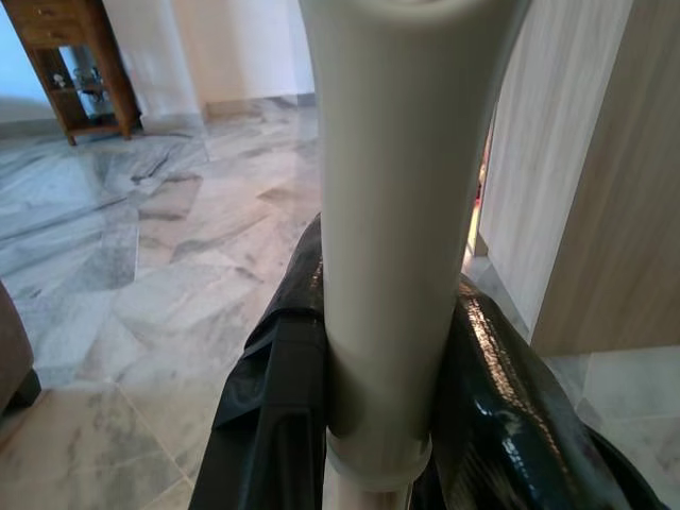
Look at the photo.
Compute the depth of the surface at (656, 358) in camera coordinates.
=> Roughly 94.8 centimeters.
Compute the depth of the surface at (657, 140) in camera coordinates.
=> Roughly 70.2 centimeters.
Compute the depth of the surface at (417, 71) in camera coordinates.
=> Roughly 6.1 centimeters.
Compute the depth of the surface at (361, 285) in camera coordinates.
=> Roughly 6.2 centimeters.
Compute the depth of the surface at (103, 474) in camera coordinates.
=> Roughly 84.7 centimeters.
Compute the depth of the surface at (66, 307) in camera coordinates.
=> Roughly 124.6 centimeters.
